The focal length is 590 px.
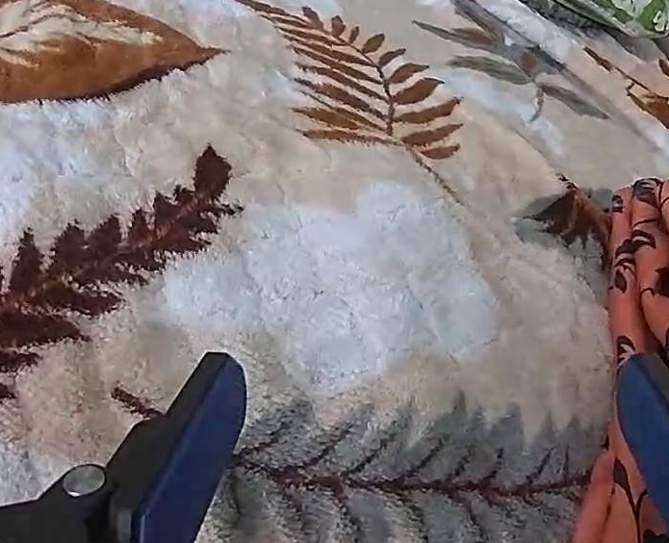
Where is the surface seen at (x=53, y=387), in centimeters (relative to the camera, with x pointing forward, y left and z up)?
(16.8, 8.8, -3.7)

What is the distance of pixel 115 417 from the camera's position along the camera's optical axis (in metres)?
0.169

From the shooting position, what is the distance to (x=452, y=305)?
0.238 metres

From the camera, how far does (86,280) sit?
7.55 inches

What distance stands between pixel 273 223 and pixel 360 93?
12.5cm

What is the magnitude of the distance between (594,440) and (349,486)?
113mm

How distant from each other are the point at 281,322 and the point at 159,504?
0.438 ft

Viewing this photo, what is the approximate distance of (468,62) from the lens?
40.1cm

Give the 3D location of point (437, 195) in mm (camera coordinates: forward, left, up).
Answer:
(262, -46, 34)

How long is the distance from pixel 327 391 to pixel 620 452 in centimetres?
11.6

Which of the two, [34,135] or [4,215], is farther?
[34,135]

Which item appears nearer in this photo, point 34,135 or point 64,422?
point 64,422

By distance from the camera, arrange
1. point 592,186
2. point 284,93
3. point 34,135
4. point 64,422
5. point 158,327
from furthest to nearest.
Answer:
point 592,186, point 284,93, point 34,135, point 158,327, point 64,422

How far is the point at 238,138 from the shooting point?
0.259 metres

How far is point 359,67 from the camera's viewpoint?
1.126ft

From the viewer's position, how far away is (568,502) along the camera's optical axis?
20.2 cm

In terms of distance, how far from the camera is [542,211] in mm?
319

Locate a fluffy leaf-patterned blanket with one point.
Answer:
[141, 218]
